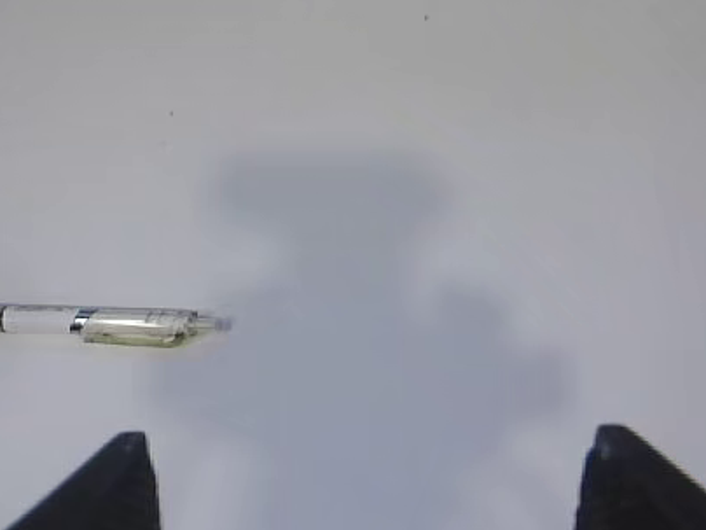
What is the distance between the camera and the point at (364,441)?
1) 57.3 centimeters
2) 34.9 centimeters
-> 2)
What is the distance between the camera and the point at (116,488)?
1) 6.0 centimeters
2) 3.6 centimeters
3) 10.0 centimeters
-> 3)
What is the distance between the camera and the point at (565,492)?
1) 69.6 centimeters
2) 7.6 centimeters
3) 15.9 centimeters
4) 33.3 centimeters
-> 4)
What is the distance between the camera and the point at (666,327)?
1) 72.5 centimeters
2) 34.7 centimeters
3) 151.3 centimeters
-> 2)
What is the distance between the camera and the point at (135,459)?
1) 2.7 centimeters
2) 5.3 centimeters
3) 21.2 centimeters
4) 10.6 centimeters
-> 4)
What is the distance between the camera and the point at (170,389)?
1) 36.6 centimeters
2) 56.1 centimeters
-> 1)
